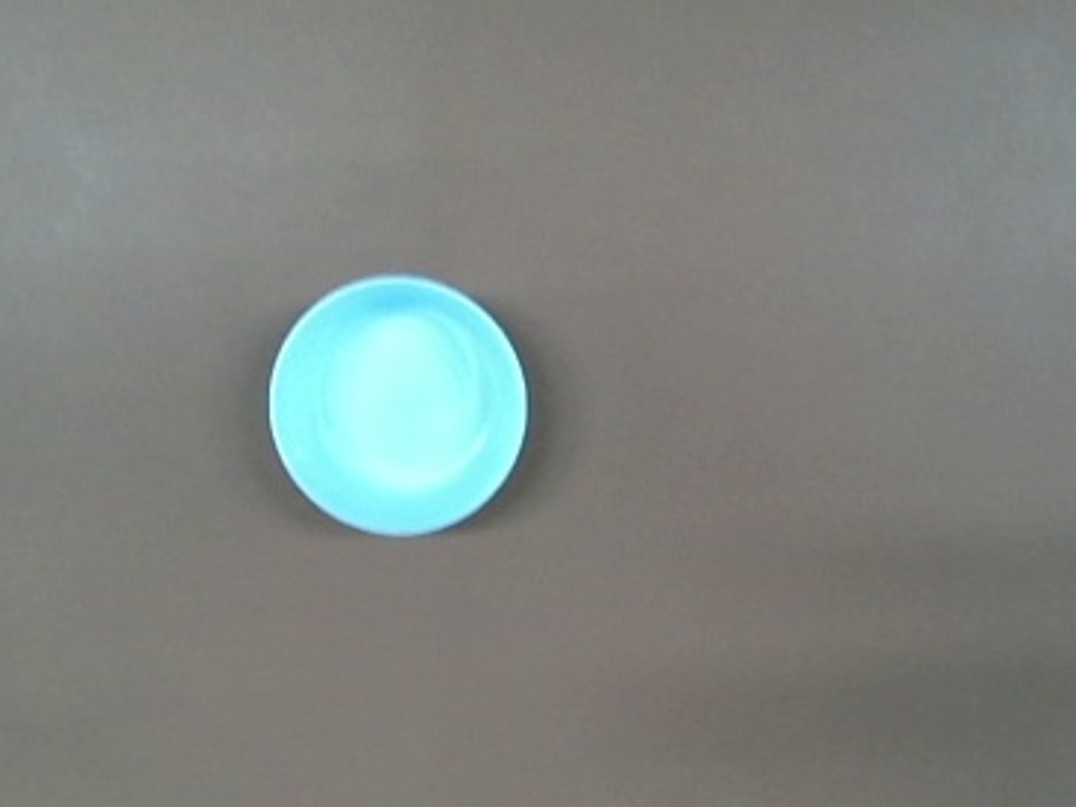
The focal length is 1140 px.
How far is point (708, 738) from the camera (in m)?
0.589
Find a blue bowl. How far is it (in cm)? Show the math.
Location: (397, 380)
Edge pixels: (398, 277), (398, 535)
Size in the image = 535 − 277 = 258 px
True size ≈ 12.2 cm
Distance from the camera = focal length × true size ÷ size in the image = 1140 × 12.2 ÷ 258 = 53.9 cm
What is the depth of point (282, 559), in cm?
57.8
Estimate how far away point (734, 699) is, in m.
0.586
